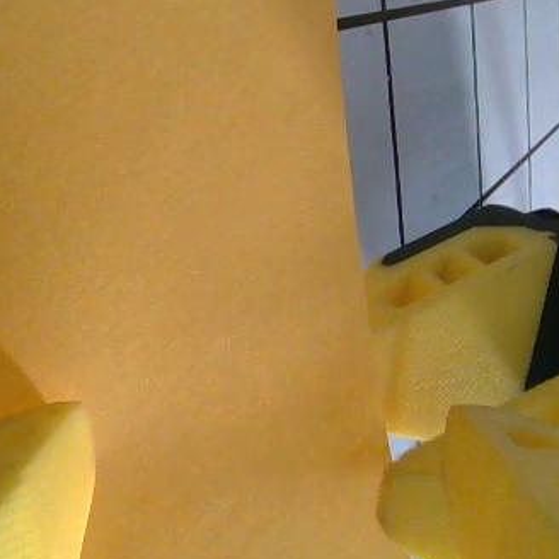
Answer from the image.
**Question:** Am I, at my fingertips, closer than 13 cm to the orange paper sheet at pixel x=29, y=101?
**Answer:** Yes.

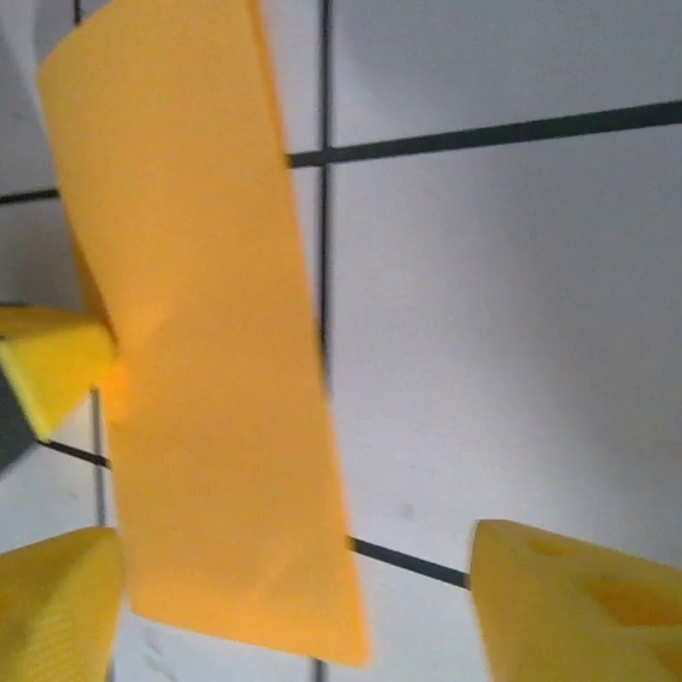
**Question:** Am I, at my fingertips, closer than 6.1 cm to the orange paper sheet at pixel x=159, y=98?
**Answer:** No.

